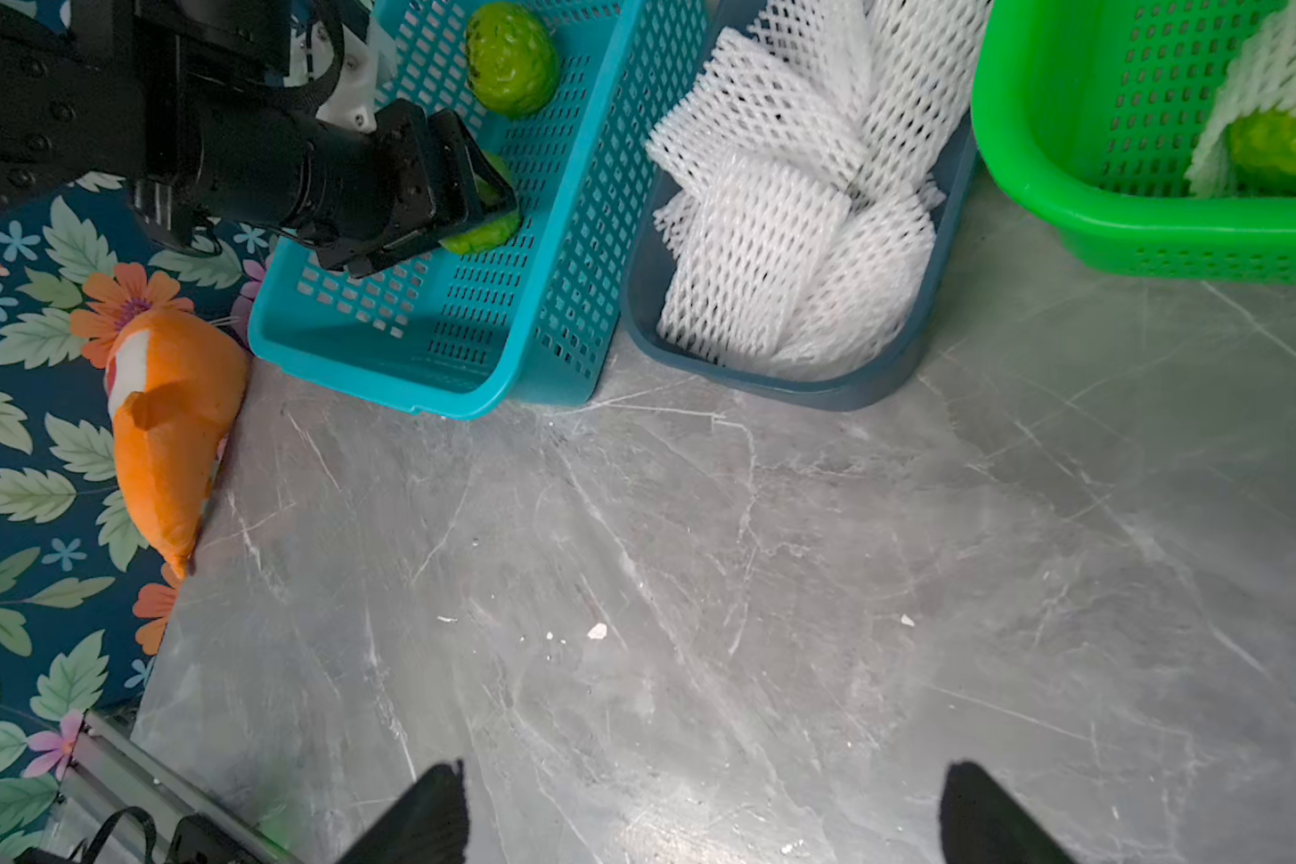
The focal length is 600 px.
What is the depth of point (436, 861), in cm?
8.6
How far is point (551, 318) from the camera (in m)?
0.333
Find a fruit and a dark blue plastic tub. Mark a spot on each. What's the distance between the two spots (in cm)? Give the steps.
Fruit: at (512, 52), depth ≈ 45.0 cm
Dark blue plastic tub: at (857, 389), depth ≈ 27.1 cm
Offset in the image plane ≈ 33.1 cm
Depth offset = 45.0 - 27.1 = 17.9 cm
Distance = sqrt(offset in the image plane^2 + depth offset^2) = sqrt(33.1^2 + 17.9^2) = 37.6 cm
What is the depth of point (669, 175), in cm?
33.1
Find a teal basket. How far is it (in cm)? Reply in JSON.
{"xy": [447, 333], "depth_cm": 48.6}
